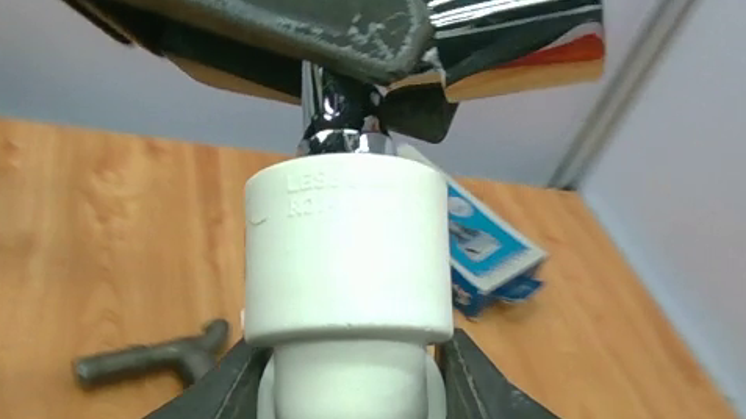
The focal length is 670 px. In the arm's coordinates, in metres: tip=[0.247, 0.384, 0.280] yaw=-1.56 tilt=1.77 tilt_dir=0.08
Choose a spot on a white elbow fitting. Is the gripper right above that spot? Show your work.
White elbow fitting: pixel (349, 249)
Where the gripper would land: (324, 349)
Offset right in the picture ~ -0.006 m, ignoring height (the point only appears right of the landing spot because of the viewpoint)
Offset up in the picture ~ -0.020 m, ignoring height (the point only appears above the landing spot because of the viewpoint)
Picture right, in the arm's axes = (cos(yaw), sin(yaw)) = (cos(-1.56), sin(-1.56)) = (0.011, -1.000)
Picture up, in the arm's axes = (-sin(yaw), cos(yaw)) = (1.000, 0.011)
Move = offset right * picture right + offset up * picture up = -0.006 * (0.011, -1.000) + (-0.020) * (1.000, 0.011) = (-0.020, 0.006) m
New position = tip + move = (0.247, 0.384) + (-0.020, 0.006) = (0.227, 0.390) m
Distance to move = sqrt((-0.020)**2 + 0.006**2) = 0.021 m
Lined up (within 0.02 m)? 0.021 >= 0.02, so no
